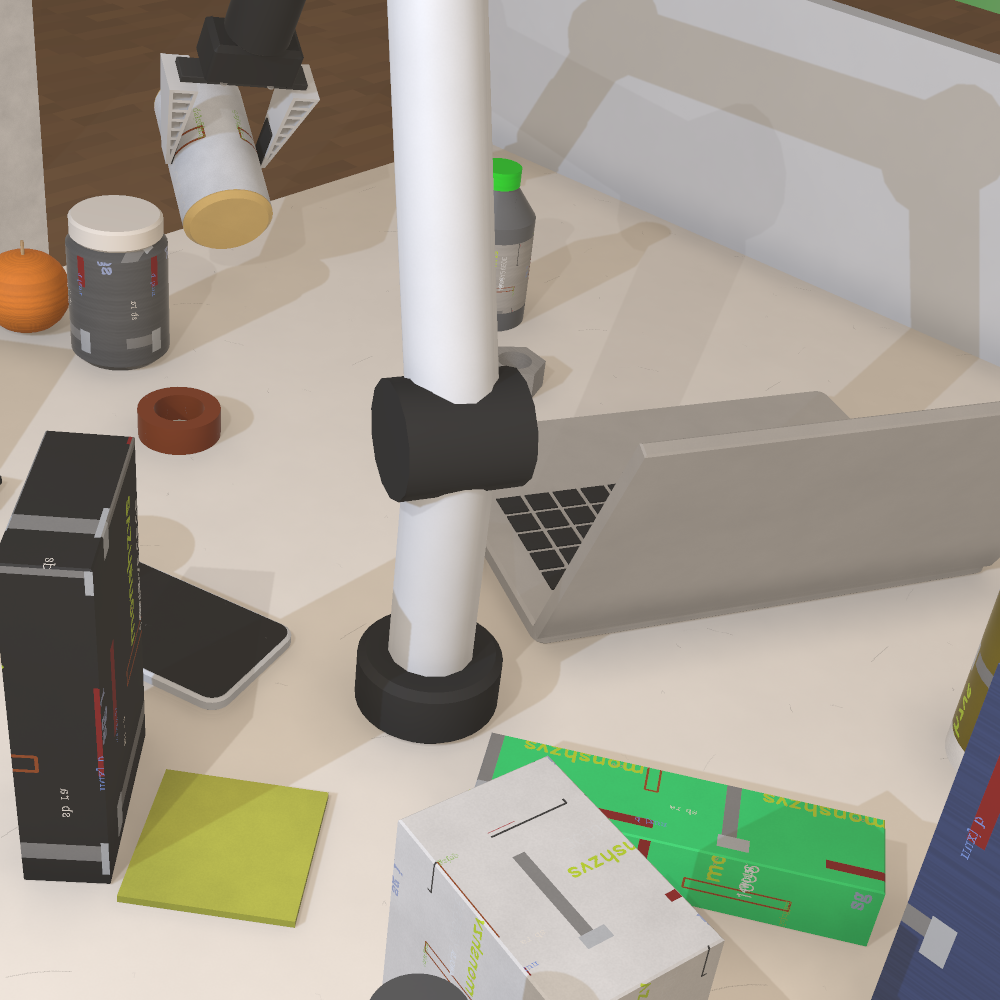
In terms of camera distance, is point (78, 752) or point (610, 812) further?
point (610, 812)

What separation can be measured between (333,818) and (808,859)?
0.223 meters

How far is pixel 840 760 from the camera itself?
0.805 meters

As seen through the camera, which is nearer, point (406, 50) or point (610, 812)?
point (406, 50)

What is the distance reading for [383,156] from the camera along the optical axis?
3501 millimetres

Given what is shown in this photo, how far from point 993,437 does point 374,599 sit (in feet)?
1.142

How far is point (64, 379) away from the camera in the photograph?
40.72 inches

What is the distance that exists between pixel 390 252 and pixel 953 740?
63.7cm

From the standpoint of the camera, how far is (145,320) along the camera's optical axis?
1.032 metres

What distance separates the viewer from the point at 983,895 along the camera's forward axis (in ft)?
1.883

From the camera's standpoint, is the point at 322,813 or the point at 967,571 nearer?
the point at 322,813

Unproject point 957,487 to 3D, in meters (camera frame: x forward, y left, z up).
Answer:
(0.829, -0.247, 0.007)

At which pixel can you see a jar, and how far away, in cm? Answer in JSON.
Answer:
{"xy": [118, 282], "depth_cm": 100.7}

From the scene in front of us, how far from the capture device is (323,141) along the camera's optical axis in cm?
353.7

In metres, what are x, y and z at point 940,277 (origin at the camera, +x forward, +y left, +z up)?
(1.198, -0.344, 0.174)

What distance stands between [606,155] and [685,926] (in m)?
0.984

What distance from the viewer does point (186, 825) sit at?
2.348ft

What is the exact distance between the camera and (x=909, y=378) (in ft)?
3.810
